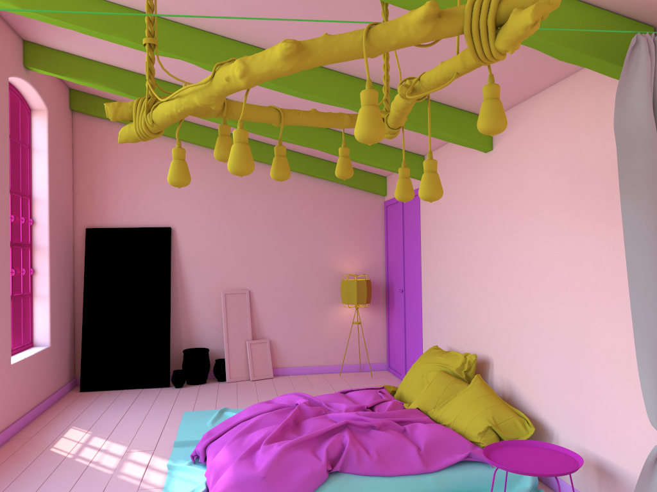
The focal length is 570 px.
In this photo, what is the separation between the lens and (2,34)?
5.57 metres

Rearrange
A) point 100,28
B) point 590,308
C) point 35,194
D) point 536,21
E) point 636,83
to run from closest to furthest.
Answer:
point 536,21, point 636,83, point 590,308, point 100,28, point 35,194

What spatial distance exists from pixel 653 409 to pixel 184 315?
6496mm

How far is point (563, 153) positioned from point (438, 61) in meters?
1.11

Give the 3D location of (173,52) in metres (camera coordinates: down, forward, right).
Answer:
(-1.62, 4.60, -1.25)

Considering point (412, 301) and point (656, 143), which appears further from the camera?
point (412, 301)

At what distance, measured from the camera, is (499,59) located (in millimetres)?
1841

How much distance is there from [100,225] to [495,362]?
18.7 feet

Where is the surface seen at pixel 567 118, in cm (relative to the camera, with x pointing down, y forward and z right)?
(-92, 391, 164)

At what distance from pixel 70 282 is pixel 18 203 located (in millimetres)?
1606

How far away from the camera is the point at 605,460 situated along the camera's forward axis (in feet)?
11.7

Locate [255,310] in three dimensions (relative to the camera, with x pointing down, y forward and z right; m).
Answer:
(0.85, 8.34, -1.08)

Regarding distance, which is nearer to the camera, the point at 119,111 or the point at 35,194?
the point at 119,111

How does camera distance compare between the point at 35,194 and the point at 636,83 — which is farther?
the point at 35,194

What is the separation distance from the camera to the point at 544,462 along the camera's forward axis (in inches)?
138

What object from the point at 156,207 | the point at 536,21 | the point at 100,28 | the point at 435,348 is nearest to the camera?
the point at 536,21

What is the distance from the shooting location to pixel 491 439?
4.23 metres

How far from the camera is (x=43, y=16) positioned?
176 inches

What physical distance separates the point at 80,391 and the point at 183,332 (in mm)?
1522

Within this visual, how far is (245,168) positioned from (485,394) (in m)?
3.26

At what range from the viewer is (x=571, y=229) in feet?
12.7

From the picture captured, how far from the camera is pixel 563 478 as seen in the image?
4.02m

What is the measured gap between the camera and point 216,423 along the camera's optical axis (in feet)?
19.5
